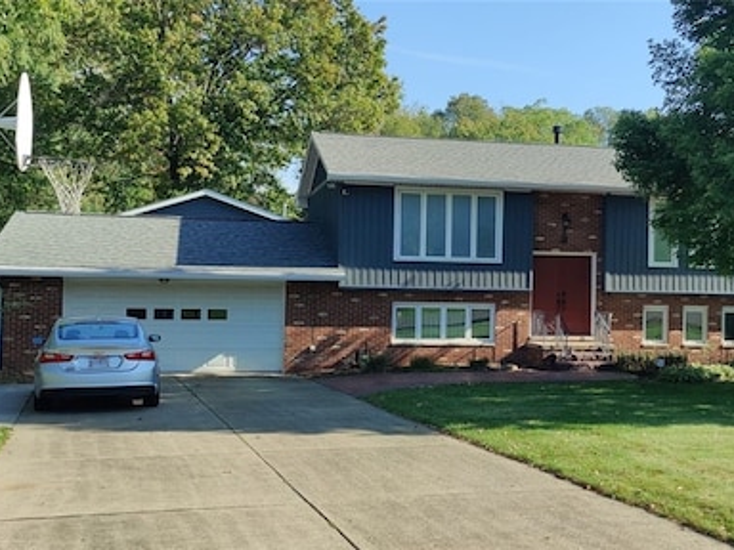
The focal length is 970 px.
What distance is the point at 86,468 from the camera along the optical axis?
9822 millimetres

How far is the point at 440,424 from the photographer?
493 inches

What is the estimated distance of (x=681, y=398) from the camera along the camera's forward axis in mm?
15950

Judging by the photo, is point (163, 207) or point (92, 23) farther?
point (92, 23)

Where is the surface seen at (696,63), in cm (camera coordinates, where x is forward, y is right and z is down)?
(1620, 563, -362)

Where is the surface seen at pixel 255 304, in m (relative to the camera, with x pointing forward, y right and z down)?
(22.13, -2.48, 0.66)

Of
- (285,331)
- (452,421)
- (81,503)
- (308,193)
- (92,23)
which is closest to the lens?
(81,503)

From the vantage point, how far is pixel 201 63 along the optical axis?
3677 centimetres

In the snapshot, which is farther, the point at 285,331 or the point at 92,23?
the point at 92,23

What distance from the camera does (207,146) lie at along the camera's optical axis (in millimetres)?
36337

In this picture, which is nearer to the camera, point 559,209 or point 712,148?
point 712,148

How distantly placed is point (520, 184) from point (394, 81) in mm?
20900

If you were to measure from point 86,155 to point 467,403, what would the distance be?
25.2 m

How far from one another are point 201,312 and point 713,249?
11.2 metres

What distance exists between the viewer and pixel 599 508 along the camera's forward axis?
7610 millimetres

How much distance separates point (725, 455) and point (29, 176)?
36584mm

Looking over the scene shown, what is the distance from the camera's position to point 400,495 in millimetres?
8238

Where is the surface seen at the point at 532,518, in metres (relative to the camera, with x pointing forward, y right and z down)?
(7.34, 1.26, 1.86)

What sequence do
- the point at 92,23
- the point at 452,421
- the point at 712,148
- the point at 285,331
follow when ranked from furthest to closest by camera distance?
the point at 92,23, the point at 285,331, the point at 712,148, the point at 452,421

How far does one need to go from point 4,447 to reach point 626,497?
22.7 feet

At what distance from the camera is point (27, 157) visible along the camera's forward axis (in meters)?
8.48

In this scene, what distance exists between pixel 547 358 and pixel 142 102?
19.9 metres

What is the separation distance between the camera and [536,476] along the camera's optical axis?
904 centimetres
